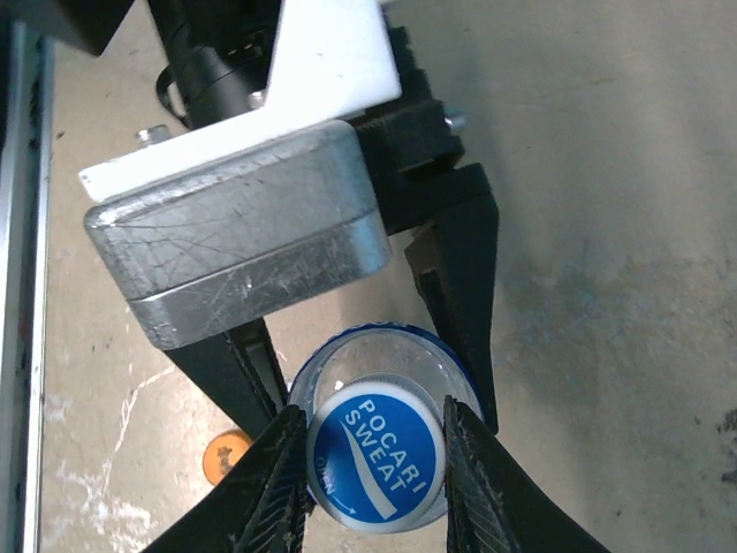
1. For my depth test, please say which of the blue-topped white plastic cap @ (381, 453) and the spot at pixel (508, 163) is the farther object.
the spot at pixel (508, 163)
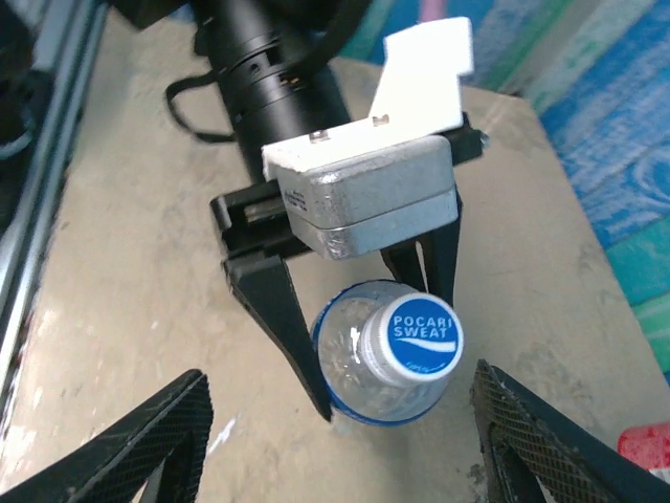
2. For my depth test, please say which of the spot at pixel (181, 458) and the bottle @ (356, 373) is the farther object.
the bottle @ (356, 373)
